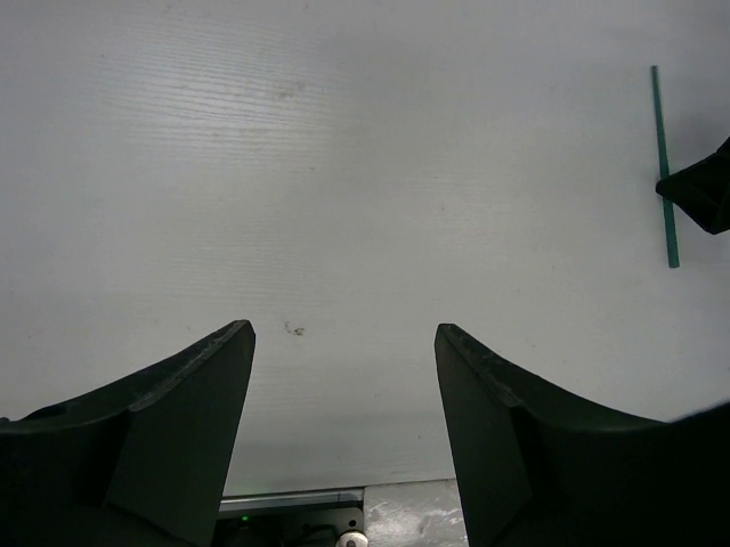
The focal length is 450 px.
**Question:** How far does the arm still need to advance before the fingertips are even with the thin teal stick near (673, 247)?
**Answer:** Looks like 21.1 centimetres.

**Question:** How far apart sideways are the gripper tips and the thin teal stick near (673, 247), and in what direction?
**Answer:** 30.2 centimetres to the right.

